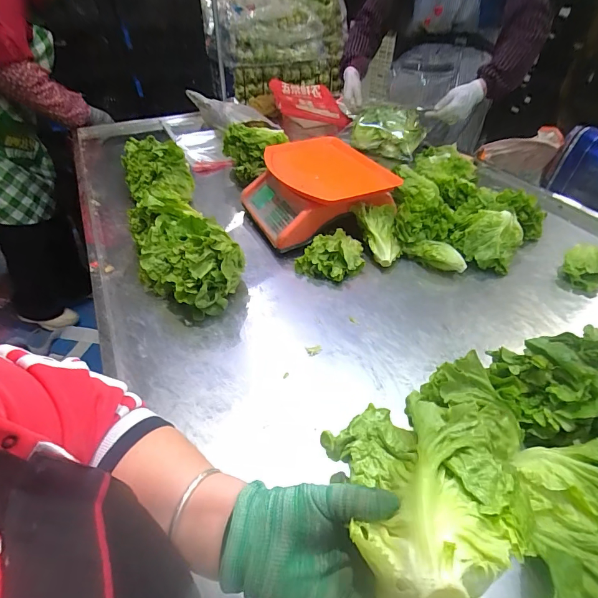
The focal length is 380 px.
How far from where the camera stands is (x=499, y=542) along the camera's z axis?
0.741 feet

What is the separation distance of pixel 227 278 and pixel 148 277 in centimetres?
15.8

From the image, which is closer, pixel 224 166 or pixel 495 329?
pixel 495 329

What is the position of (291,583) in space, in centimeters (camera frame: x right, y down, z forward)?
(-0.5, 18.0, 24.0)

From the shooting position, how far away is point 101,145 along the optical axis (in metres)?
1.332

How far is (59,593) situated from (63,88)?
158.7cm

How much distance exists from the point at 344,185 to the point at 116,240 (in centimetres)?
54.3

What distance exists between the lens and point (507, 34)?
3.748 feet

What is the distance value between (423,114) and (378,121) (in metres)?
0.140

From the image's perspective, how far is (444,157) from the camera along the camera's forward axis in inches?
45.08

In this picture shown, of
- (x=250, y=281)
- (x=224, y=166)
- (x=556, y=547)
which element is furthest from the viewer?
(x=224, y=166)

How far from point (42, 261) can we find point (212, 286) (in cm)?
151.8

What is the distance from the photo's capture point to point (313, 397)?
550 mm

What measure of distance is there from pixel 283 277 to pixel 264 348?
0.655ft

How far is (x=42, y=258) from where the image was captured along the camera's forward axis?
1739 mm

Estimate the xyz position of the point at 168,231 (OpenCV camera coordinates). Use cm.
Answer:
(-24.4, -12.6, 71.0)

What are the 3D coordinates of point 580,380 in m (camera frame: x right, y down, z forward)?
(0.334, 0.096, 0.450)

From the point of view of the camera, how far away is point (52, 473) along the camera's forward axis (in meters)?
0.194

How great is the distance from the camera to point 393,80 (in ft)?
4.418

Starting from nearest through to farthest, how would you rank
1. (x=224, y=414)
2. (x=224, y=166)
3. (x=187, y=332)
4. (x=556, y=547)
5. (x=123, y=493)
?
1. (x=123, y=493)
2. (x=556, y=547)
3. (x=224, y=414)
4. (x=187, y=332)
5. (x=224, y=166)

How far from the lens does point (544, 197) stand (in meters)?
1.027

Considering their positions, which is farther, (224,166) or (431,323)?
(224,166)

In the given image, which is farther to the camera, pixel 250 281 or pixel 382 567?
pixel 250 281
